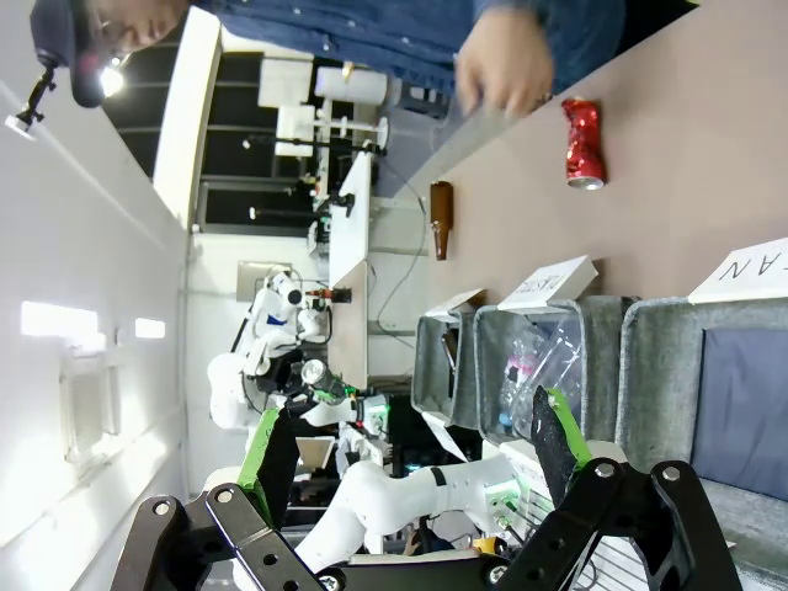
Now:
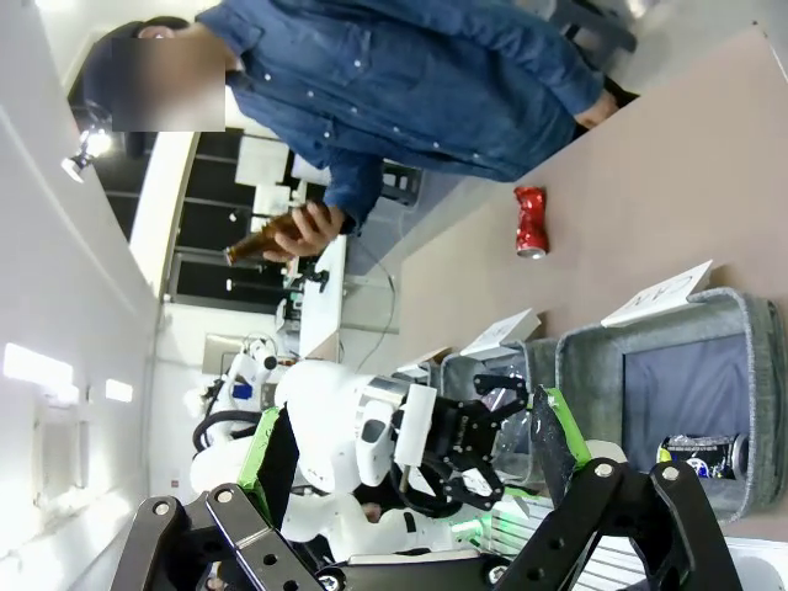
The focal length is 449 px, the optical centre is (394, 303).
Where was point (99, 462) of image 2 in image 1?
[132, 404]
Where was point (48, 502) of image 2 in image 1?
[80, 455]
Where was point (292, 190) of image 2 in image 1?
[317, 109]
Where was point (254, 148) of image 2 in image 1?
[275, 70]
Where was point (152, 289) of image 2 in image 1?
[179, 222]
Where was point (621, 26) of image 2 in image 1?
out of view
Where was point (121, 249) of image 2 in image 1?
[142, 187]
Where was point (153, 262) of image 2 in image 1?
[179, 194]
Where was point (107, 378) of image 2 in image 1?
[137, 318]
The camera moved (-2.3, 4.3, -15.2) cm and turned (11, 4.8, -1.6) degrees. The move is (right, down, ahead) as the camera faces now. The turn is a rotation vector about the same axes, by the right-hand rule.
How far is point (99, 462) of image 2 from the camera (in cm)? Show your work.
In image 1: (132, 404)
Lens distortion: too large to triangulate
Depth ~ 304.5 cm
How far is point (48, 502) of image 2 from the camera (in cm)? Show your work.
In image 1: (80, 455)
Lens distortion: too large to triangulate
Depth ~ 195.5 cm
